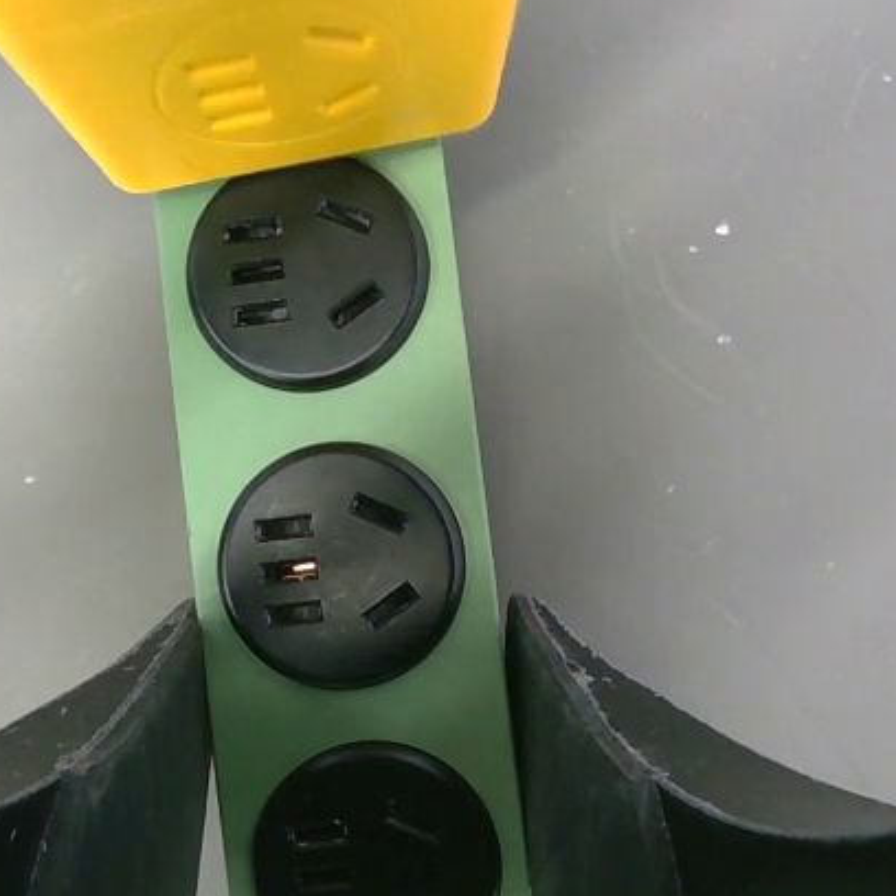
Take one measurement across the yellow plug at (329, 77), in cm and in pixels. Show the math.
True size ≈ 5.8 cm
Edge pixels: (25, 77), (499, 77)
Size in the image = 499 - 25 = 474 px
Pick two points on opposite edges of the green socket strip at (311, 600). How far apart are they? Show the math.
True size ≈ 4.4 cm
Edge pixels: (199, 613), (492, 580)
Size in the image = √((492 - 199)² + (613 - 580)²) = 295 px
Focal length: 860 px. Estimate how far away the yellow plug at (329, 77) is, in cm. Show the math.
Distance = focal length × true size / size in the image = 860 × 5.8 / 474 = 10.5 cm
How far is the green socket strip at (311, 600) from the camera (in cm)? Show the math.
Distance = focal length × true size / size in the image = 860 × 4.4 / 295 = 12.8 cm
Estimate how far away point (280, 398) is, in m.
0.131
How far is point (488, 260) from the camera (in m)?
0.163
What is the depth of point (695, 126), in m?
0.165
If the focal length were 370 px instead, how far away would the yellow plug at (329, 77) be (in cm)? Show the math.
Distance = focal length × true size / size in the image = 370 × 5.8 / 474 = 4.5 cm
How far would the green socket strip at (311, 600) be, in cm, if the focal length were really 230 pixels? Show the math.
Distance = focal length × true size / size in the image = 230 × 4.4 / 295 = 3.4 cm
